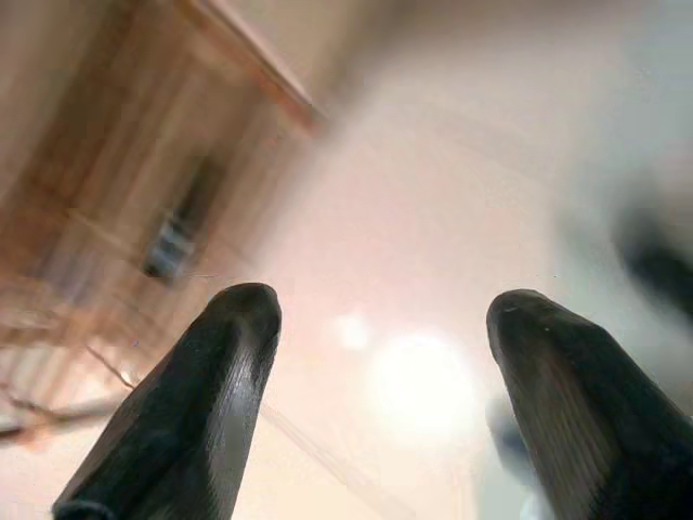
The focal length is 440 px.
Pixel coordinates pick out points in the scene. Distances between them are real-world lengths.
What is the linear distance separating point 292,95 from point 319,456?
63.1 cm

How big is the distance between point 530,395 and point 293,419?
0.785m

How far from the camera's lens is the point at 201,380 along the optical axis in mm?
63

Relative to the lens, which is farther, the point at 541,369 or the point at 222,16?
the point at 222,16

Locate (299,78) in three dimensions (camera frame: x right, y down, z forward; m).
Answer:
(-0.085, -0.300, 0.733)

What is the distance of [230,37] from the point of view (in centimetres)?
54.1

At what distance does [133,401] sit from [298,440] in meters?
0.803

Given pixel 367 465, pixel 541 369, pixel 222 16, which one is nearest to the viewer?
pixel 541 369

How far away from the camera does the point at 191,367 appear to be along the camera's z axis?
0.065 meters

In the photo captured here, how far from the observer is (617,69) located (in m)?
0.827

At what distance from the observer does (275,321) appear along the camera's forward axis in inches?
3.93

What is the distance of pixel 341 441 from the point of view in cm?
78.7

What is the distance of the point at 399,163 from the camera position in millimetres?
832

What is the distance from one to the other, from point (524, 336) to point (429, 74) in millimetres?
852

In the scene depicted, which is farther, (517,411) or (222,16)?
(222,16)

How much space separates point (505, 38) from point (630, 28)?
235 mm

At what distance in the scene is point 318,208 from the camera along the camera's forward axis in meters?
0.861

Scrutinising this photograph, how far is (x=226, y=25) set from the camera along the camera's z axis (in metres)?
0.524

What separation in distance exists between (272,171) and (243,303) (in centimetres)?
75.8

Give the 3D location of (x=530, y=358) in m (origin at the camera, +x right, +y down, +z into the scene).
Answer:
(0.033, 0.018, 0.081)

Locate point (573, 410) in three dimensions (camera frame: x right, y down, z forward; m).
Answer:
(0.034, 0.023, 0.067)

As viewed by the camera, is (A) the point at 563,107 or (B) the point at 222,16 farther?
(A) the point at 563,107

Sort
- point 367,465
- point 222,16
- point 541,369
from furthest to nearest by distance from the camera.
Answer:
1. point 367,465
2. point 222,16
3. point 541,369
